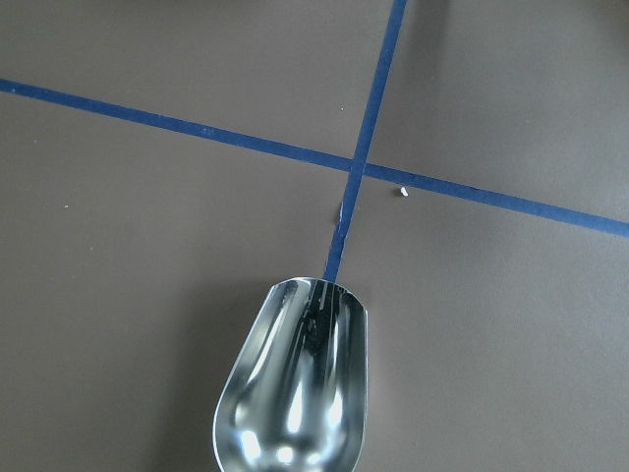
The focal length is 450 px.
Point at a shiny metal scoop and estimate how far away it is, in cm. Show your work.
Location: (291, 410)
Endpoints: (230, 375), (366, 375)
Size in the image = 366 - 230 = 136 px
Actual size ≈ 9.3 cm
Depth = focal length × actual size / size in the image = 450 × 9.3 / 136 = 30.8 cm
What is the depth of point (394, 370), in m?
0.33
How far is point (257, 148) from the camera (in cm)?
35.2
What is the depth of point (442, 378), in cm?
32.7
